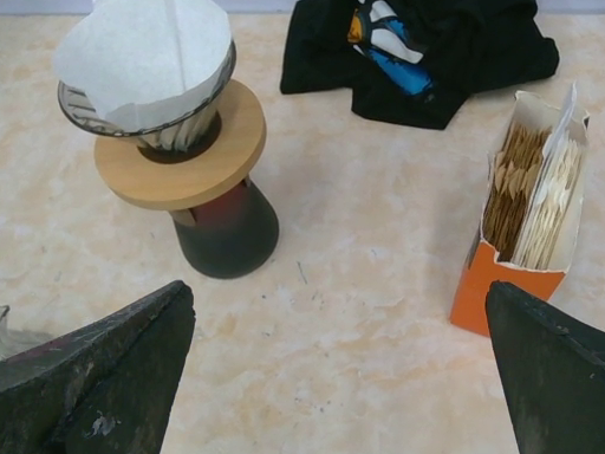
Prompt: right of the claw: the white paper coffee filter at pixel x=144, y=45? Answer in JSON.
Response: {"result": false}

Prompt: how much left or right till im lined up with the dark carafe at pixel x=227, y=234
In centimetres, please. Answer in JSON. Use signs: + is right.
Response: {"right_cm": -10.0}

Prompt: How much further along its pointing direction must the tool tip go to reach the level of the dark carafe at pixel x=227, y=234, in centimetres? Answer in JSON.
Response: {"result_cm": 17.8}

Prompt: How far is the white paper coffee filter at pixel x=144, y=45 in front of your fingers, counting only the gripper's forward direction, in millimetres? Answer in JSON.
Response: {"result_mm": 223}

